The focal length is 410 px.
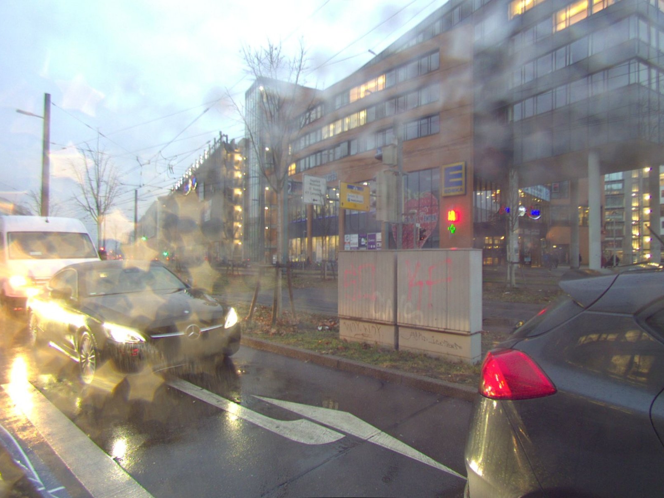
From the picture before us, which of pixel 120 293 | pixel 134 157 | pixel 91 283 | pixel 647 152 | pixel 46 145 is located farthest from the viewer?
pixel 647 152

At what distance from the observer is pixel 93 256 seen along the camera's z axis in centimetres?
1076

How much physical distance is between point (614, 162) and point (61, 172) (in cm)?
4152

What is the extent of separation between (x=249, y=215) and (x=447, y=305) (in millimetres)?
66142

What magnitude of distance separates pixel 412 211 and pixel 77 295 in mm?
6325

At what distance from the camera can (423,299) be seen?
5635 mm

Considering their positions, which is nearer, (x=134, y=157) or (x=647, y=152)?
(x=134, y=157)

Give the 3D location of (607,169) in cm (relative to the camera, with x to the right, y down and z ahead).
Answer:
(2653, -740, 3858)

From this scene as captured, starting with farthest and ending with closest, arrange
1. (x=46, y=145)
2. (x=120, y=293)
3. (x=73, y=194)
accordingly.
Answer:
1. (x=46, y=145)
2. (x=73, y=194)
3. (x=120, y=293)

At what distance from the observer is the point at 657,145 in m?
30.1

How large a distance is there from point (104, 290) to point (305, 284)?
60.5ft

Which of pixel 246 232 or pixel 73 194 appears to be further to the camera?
pixel 246 232

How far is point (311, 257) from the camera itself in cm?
5770

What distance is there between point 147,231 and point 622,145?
48.6 meters

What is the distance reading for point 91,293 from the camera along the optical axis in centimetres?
649

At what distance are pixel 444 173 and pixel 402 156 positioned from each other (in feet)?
107

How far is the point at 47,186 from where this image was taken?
22.1 metres

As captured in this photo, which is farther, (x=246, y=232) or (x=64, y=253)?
(x=246, y=232)

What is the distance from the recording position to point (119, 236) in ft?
192

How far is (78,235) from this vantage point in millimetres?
11091

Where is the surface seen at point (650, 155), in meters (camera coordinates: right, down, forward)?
(26.56, -7.54, 33.27)

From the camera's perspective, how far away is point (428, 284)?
18.4 feet

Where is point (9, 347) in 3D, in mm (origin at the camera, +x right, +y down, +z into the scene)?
(-5278, 1567, 7052)
